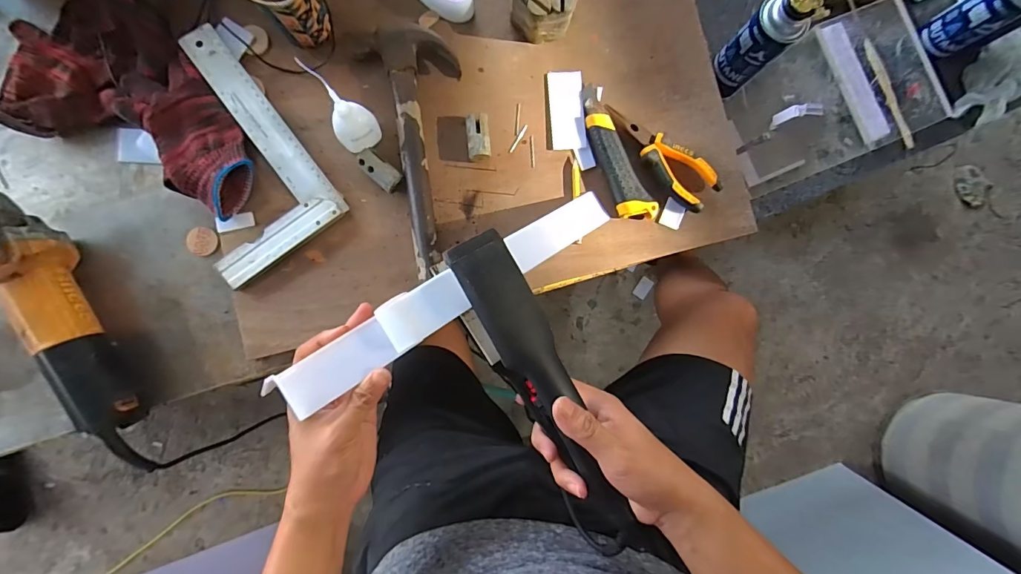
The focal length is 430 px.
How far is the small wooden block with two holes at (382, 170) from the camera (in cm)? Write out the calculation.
Edge pixels: (358, 153), (397, 186)
Real size across the line of sight: about 5.7 cm
Size in pixels = sqrt((397 - 358)^2 + (186 - 153)^2) = 51 px
Distance = focal length * real size / size in pixels = 430 * 5.7 / 51 = 48.1 cm
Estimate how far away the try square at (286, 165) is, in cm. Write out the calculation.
Edge pixels: (179, 38), (317, 233)
Real size across the line of sight: about 26.0 cm
Size in pixels = sqrt((317 - 179)^2 + (233 - 38)^2) = 239 px
Distance = focal length * real size / size in pixels = 430 * 26.0 / 239 = 46.8 cm
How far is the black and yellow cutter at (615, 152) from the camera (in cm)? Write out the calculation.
Edge pixels: (583, 89), (655, 219)
Real size across the line of sight: about 17.1 cm
Size in pixels = sqrt((655 - 583)^2 + (219 - 89)^2) = 149 px
Distance = focal length * real size / size in pixels = 430 * 17.1 / 149 = 49.3 cm
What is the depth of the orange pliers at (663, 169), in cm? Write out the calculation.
Edge pixels: (607, 109), (700, 199)
Real size across the line of sight: about 15.0 cm
Size in pixels = sqrt((700 - 607)^2 + (199 - 109)^2) = 129 px
Distance = focal length * real size / size in pixels = 430 * 15.0 / 129 = 50.0 cm
